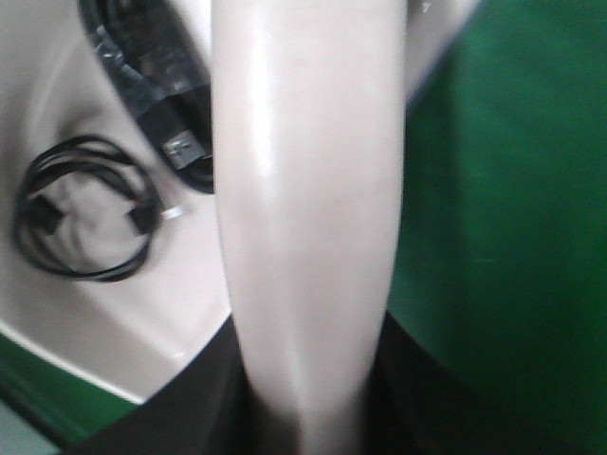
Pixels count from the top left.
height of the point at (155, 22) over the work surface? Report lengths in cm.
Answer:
Its height is 1.9 cm.
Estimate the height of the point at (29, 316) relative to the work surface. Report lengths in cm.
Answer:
It's 4.4 cm up.
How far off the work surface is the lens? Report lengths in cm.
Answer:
The camera is at 22.5 cm.
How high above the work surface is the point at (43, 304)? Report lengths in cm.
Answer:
Its height is 3.5 cm.
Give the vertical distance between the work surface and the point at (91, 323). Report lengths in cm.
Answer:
Its height is 2.1 cm.
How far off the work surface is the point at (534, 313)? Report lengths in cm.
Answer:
Its height is 0.0 cm.
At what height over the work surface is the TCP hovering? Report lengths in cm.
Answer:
The tips are 11.2 cm up.
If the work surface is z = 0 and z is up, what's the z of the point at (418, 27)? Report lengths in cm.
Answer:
It's 0.0 cm up.
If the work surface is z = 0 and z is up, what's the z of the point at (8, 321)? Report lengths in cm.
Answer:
Its height is 5.4 cm.
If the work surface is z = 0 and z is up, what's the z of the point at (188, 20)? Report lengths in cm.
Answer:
Its height is 1.8 cm.
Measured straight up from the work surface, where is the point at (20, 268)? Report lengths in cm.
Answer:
Its height is 3.6 cm.
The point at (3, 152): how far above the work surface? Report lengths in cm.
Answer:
Its height is 3.2 cm.
